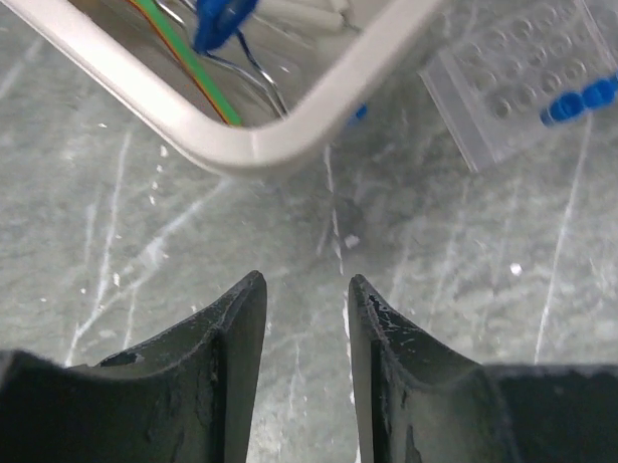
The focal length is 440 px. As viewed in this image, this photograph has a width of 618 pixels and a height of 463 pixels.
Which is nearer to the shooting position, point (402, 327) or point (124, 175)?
point (402, 327)

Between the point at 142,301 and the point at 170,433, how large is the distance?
216 mm

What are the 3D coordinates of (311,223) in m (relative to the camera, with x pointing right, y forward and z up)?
(0.001, 0.274, 0.005)

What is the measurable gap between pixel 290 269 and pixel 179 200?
0.264 feet

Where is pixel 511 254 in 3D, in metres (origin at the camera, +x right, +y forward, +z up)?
(0.135, 0.283, -0.015)

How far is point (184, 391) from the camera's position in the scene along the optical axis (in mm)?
68

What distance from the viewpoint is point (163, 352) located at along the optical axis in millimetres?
82

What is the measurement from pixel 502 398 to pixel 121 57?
13.3 cm

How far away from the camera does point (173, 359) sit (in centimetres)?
7.9

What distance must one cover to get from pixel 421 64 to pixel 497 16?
0.067 metres

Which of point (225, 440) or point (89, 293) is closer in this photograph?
point (225, 440)

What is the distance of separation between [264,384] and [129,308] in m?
0.094

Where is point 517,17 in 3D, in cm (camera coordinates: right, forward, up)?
(14.3, 29.0, 14.7)

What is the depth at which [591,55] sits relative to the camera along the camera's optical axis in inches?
11.46

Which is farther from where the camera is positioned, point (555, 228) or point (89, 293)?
point (555, 228)

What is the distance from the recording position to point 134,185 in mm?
267

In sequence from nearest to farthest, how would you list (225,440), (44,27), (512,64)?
1. (225,440)
2. (44,27)
3. (512,64)

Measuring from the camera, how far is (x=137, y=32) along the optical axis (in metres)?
0.252

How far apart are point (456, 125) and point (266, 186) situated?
0.127 metres

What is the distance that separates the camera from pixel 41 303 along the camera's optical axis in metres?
0.259

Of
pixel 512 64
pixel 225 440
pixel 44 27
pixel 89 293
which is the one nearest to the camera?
pixel 225 440

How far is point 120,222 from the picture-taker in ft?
0.870

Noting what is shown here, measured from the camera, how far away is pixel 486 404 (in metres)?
0.033
